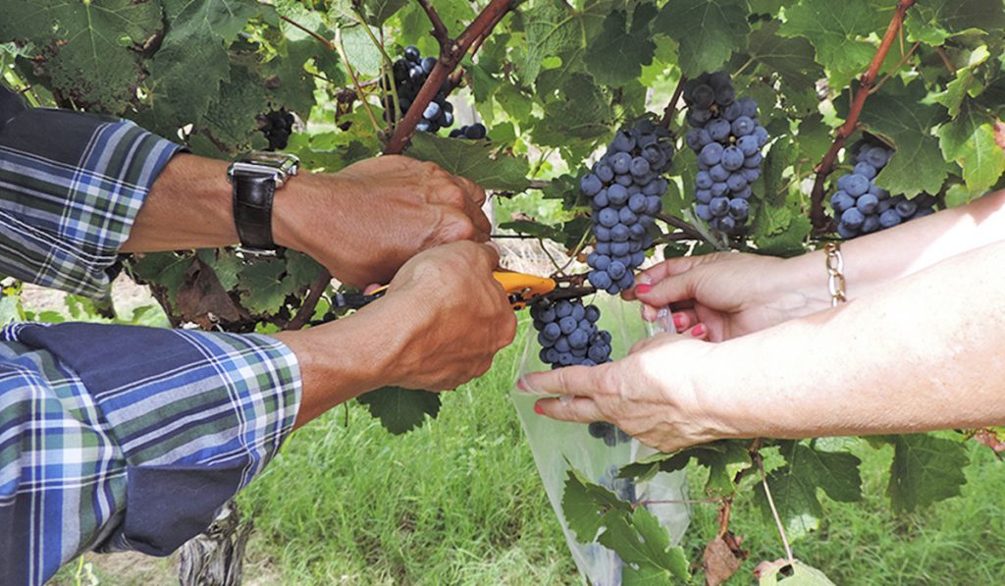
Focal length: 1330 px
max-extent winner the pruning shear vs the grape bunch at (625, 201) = the pruning shear
